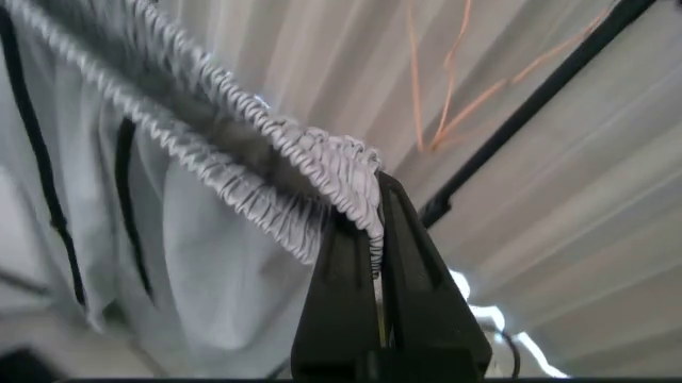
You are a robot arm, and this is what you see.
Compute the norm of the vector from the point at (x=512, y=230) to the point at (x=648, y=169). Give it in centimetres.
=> 43 cm.
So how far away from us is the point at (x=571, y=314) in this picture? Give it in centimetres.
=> 122 cm.
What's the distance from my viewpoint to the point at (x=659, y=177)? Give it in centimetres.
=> 91 cm.
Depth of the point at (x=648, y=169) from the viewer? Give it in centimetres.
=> 92 cm.
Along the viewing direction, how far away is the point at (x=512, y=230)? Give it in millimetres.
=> 1223 mm.
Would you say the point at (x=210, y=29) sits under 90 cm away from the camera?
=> No.
